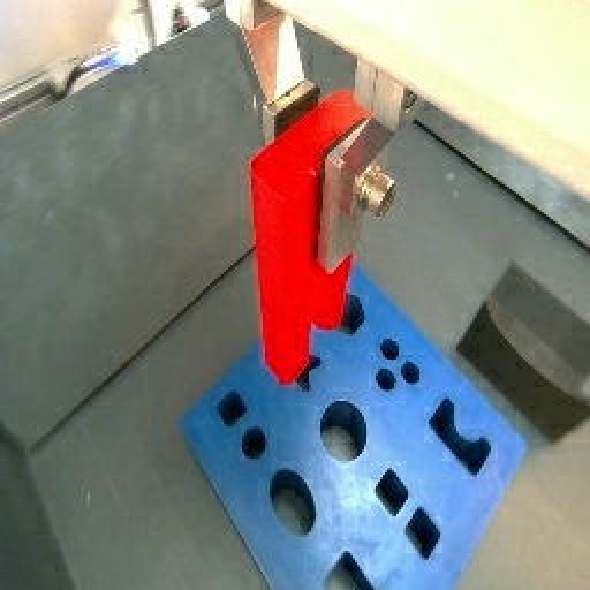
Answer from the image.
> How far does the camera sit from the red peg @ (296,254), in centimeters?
13.6 cm
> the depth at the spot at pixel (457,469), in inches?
12.6 in
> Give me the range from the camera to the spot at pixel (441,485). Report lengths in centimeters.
31.4 cm
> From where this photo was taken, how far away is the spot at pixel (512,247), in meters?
0.495 m
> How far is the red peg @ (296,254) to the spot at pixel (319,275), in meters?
0.025 m
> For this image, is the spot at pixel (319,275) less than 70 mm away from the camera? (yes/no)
no
